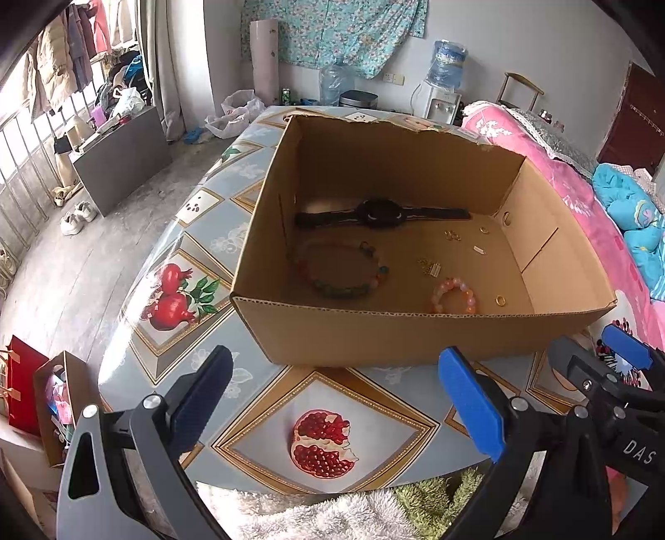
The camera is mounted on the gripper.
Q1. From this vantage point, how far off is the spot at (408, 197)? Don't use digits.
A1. twelve inches

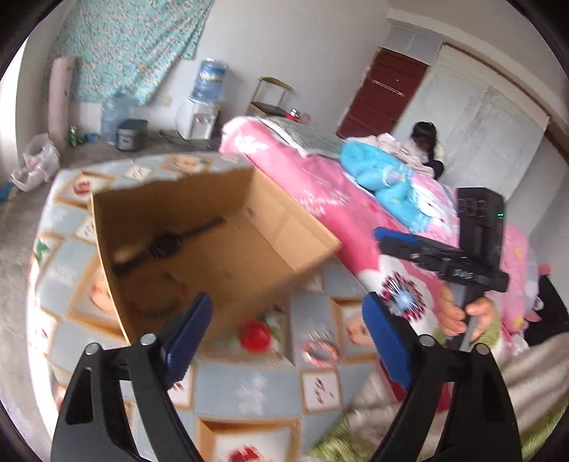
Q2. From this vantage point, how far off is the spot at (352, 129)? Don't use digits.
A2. one hundred nine inches

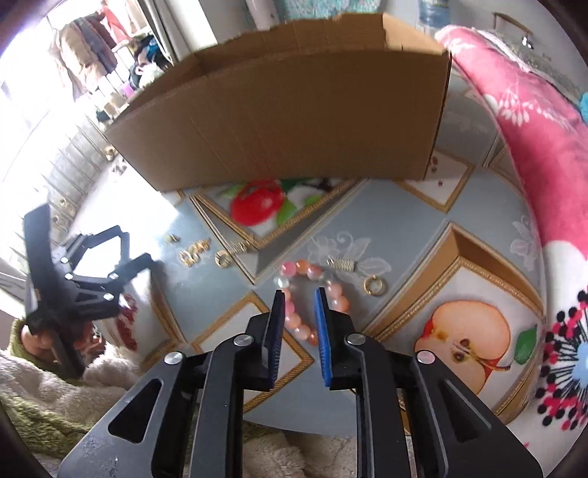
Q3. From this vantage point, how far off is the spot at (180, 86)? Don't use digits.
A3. nine inches

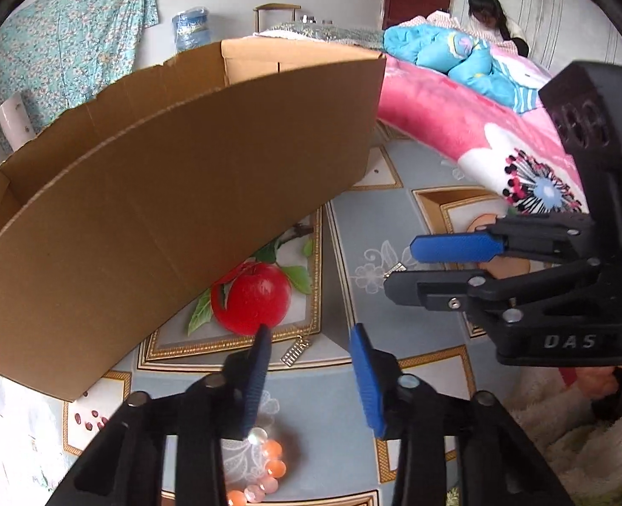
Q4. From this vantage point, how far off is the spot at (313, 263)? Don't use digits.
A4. seven inches

